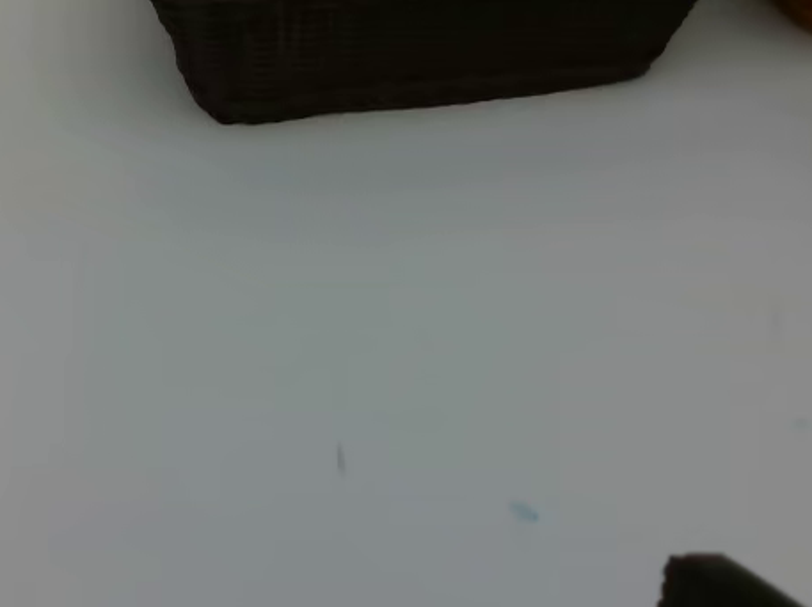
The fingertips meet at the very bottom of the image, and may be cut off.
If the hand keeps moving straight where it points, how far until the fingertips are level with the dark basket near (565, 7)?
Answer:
42.4 centimetres
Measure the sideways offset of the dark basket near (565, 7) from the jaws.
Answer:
Right: 13.0 centimetres
